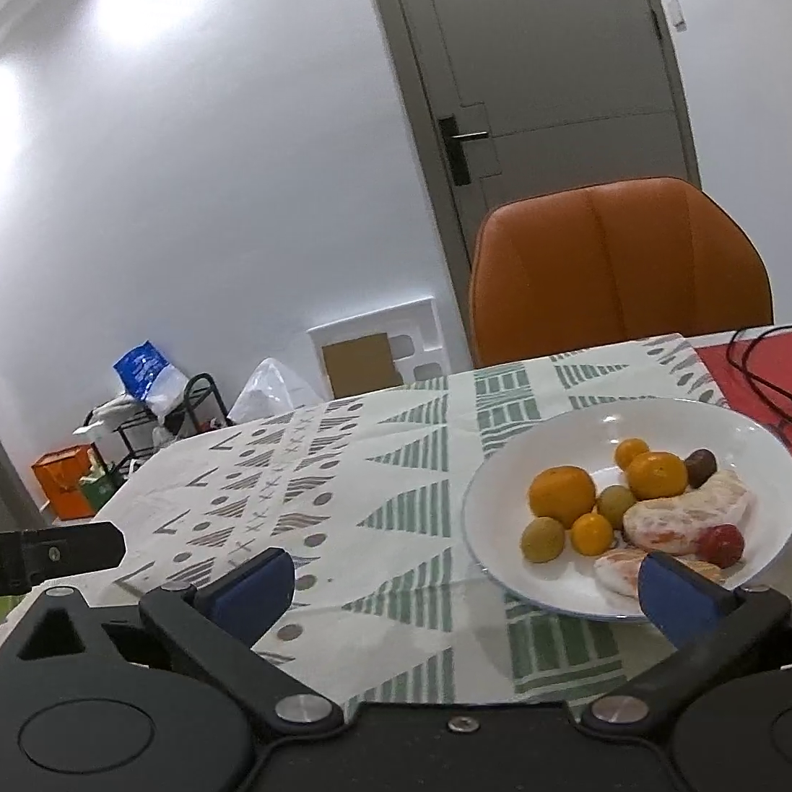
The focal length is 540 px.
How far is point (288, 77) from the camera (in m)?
1.440
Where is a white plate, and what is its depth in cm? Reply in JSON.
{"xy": [577, 438], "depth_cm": 38.4}
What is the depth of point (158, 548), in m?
0.449
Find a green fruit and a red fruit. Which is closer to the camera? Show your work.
Green fruit: at (541, 542), depth ≈ 31.2 cm
Red fruit: at (722, 546), depth ≈ 26.2 cm
Comparison: 26.2 < 31.2
Closer: red fruit
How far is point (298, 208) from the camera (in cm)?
165.4
